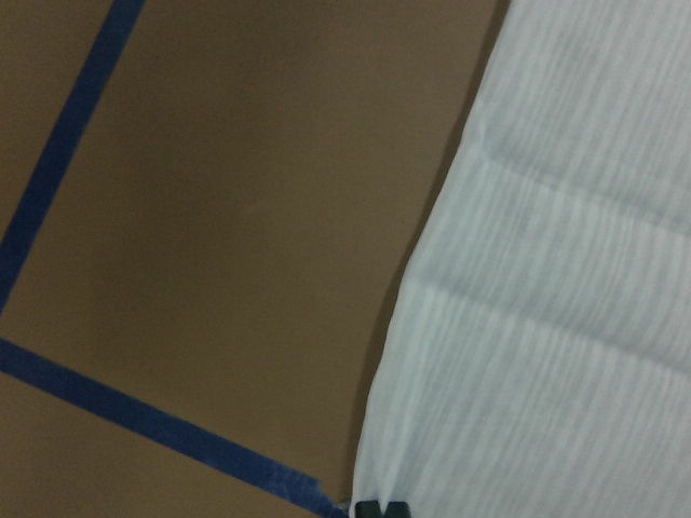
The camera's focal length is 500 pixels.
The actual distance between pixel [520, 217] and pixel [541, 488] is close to 8.6 centimetres.
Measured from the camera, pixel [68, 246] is 16.3 centimetres away.
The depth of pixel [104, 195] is 16.4 centimetres.
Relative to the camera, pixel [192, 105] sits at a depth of 16.4 centimetres.
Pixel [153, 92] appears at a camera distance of 16.4 centimetres.
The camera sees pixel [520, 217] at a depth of 16.0 centimetres.
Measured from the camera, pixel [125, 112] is 16.4 centimetres away.
